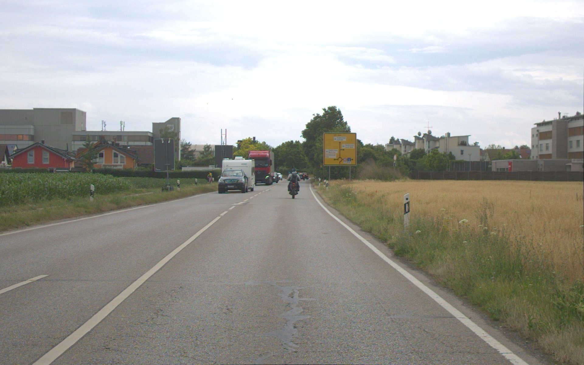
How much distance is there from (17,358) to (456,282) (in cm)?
743

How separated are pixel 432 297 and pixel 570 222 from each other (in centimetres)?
569

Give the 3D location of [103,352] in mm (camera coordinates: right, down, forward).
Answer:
(-1563, 1445, 8747)

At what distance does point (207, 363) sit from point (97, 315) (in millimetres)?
2889

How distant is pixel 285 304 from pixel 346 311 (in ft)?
2.70

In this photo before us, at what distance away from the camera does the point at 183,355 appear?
8.61 metres

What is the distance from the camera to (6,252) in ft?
63.3

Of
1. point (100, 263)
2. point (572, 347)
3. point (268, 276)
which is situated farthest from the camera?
point (100, 263)

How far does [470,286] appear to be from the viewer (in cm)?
1320

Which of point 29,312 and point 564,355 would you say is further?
point 29,312

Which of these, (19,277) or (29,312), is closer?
(29,312)

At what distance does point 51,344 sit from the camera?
9107 millimetres

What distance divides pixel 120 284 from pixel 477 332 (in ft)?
17.6

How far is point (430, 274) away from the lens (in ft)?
52.5

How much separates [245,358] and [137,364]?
0.89 metres

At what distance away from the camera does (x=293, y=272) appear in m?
15.7

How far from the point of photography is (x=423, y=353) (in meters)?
8.99

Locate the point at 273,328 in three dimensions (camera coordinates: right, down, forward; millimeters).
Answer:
(-158, 1450, 10156)

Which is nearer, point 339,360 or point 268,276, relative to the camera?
point 339,360

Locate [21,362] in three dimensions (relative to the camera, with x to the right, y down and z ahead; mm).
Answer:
(-2127, 1443, 8242)

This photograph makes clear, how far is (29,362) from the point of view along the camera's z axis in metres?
8.26

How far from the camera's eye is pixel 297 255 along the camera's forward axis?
19.0 meters

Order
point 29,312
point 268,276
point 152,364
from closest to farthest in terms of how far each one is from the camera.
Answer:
point 152,364, point 29,312, point 268,276
